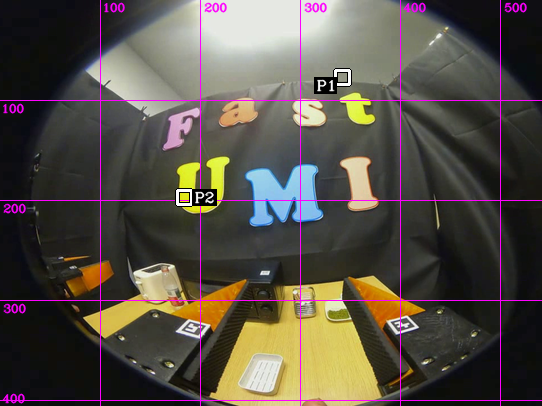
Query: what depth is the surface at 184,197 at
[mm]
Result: 918 mm
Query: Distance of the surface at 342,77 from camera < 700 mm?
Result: No
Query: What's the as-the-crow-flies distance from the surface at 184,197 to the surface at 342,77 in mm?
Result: 1415 mm
